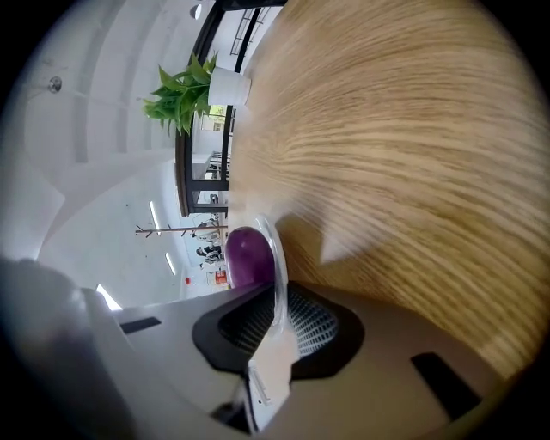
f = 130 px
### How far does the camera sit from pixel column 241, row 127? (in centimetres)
32.0 cm

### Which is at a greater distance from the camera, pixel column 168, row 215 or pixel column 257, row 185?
pixel column 168, row 215

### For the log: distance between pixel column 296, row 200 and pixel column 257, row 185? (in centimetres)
10.7 cm

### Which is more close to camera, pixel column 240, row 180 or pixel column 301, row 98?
pixel column 301, row 98

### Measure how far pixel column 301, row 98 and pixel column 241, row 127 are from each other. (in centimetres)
31.1 cm

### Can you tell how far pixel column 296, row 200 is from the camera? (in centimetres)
10.2 cm

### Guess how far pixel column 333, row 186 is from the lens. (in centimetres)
6.9 cm

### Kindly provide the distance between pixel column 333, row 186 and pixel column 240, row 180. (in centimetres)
28.9 cm

